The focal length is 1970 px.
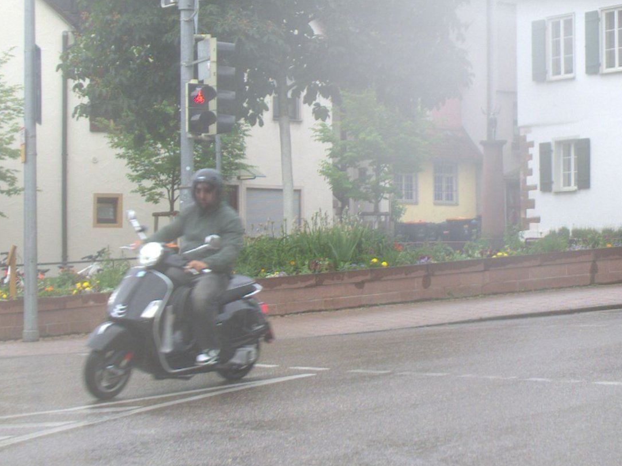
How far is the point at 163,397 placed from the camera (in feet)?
46.6

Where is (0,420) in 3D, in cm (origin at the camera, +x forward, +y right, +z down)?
(1288, -203, 122)

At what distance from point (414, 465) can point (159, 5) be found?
16980mm

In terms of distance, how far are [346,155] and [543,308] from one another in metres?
28.2

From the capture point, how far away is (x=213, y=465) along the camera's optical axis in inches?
401

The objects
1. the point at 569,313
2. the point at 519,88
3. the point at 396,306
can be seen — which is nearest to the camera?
the point at 569,313

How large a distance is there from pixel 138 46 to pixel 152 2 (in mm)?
799

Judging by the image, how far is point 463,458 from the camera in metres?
10.00

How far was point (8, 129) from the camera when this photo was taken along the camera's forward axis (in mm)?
40197

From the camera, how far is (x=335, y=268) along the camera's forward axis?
995 inches

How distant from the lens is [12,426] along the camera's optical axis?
41.5 ft

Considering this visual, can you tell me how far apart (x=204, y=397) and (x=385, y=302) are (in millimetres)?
10691

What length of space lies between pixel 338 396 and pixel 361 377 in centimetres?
133

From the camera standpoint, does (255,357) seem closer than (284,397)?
No

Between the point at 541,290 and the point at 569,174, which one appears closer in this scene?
the point at 541,290

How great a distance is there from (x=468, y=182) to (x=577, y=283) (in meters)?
36.8

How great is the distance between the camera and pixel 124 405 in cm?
1342

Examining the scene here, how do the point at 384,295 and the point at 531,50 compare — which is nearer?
the point at 384,295

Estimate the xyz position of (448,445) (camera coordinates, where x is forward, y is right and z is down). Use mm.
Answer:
(10479, 725, 1117)

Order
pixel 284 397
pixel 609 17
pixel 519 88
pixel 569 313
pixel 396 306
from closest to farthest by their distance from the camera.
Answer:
pixel 284 397 → pixel 569 313 → pixel 396 306 → pixel 609 17 → pixel 519 88

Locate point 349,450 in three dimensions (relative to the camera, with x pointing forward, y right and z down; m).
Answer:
(10.55, 0.20, 1.15)

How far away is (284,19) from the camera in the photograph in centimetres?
2608

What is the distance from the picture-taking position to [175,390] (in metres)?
14.4
